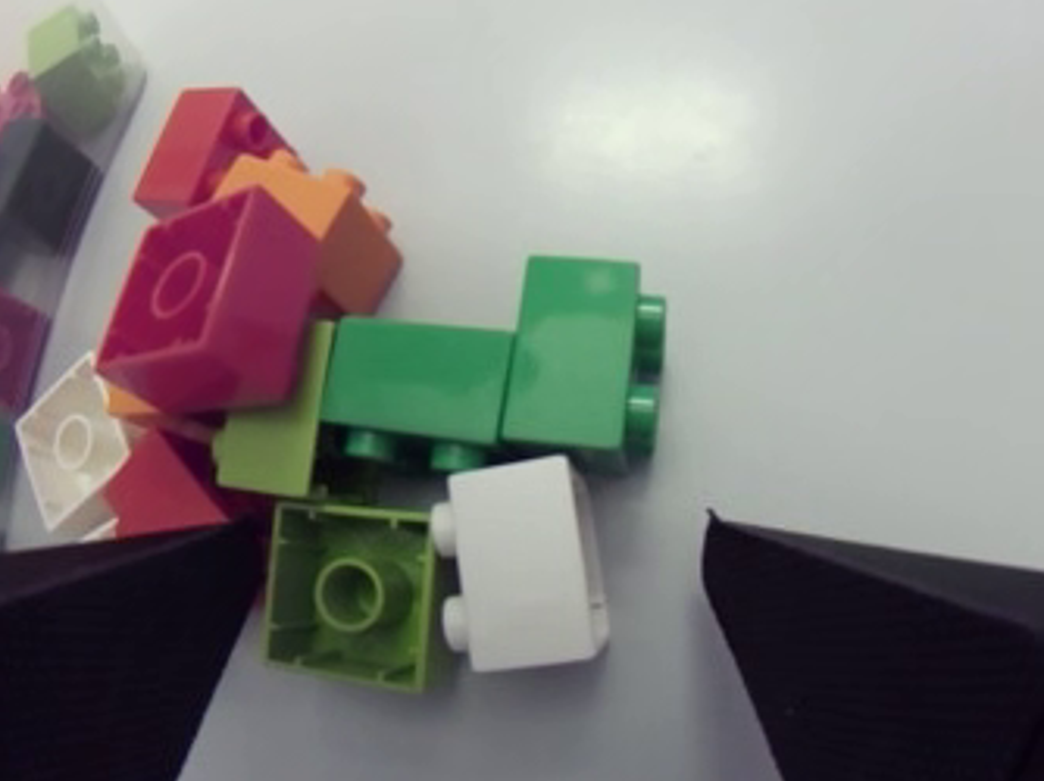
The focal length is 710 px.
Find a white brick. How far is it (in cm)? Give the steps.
Position in the image: (526, 563)
Opposite edges: (505, 465), (530, 667)
Apparent size = sqrt((530 - 505)**2 + (667 - 465)**2) = 204 px
True size ~ 3.1 cm
Distance from the camera = focal length * true size / apparent size = 710 * 3.1 / 204 = 10.8 cm
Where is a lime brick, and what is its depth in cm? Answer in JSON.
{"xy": [357, 595], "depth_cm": 12.5}
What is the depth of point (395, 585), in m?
0.120
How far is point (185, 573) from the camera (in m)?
0.080
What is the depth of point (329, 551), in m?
0.130
